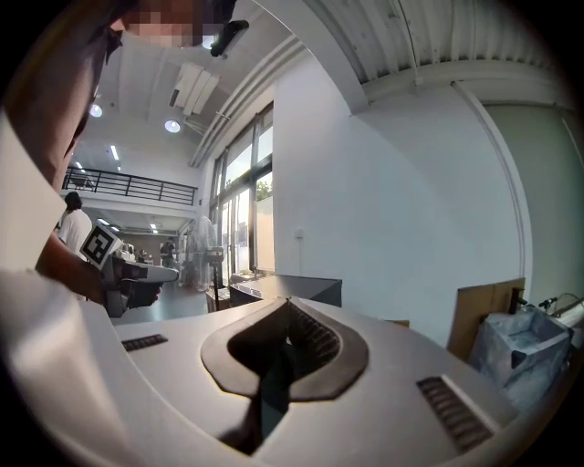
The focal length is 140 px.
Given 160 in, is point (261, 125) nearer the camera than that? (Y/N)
Y
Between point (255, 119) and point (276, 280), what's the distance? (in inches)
They're about 148.4 in apart.
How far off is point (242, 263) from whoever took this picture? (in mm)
Depth: 2757 mm.
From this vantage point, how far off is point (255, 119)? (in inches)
The depth is 112.9 in.
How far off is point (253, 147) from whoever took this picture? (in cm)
270.6 cm or so.
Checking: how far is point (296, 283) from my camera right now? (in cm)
The camera is 92.5 cm from point (296, 283).
